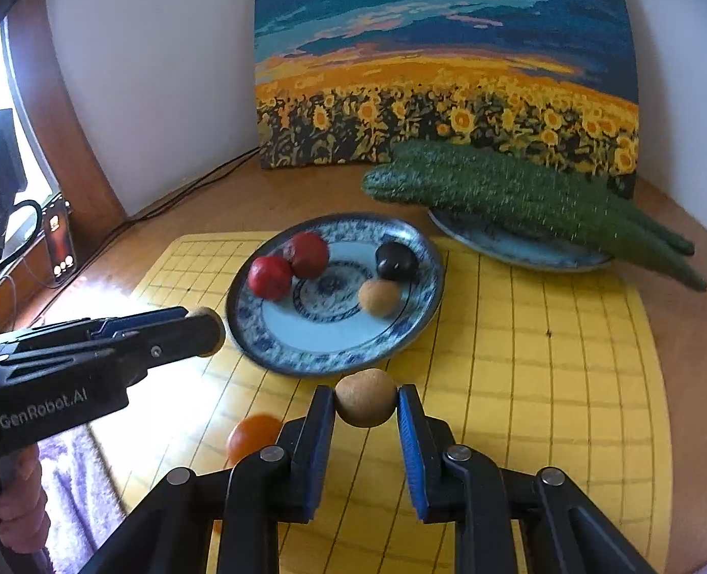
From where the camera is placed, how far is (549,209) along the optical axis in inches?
6.66

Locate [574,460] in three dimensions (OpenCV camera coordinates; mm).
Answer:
(110, 84, 107)

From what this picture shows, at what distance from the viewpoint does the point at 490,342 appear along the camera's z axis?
166 millimetres

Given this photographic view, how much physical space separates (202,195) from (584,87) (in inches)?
20.73

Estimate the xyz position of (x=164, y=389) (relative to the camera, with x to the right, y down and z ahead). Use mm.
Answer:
(-135, 69, 183)

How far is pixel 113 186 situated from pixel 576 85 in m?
0.696

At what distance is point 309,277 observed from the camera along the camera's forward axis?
0.218m

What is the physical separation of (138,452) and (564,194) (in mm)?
336

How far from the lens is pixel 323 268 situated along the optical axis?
21.9 centimetres

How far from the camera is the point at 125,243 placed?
0.388 m

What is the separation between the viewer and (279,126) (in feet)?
1.248

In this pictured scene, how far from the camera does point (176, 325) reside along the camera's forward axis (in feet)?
0.393

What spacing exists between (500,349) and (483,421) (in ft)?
0.148

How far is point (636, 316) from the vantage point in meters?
0.151

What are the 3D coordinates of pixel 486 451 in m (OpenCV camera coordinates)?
(0.064, 0.078, 0.124)

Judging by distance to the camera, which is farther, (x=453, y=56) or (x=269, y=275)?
(x=453, y=56)

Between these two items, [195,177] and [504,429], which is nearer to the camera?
[504,429]

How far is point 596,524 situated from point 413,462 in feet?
0.178

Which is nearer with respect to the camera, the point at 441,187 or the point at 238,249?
the point at 441,187

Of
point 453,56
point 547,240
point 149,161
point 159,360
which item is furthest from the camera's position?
point 149,161

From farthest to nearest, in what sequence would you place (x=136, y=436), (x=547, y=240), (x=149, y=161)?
(x=149, y=161), (x=547, y=240), (x=136, y=436)

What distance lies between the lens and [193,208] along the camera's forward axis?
396 mm

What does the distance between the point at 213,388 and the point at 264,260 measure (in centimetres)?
9.0
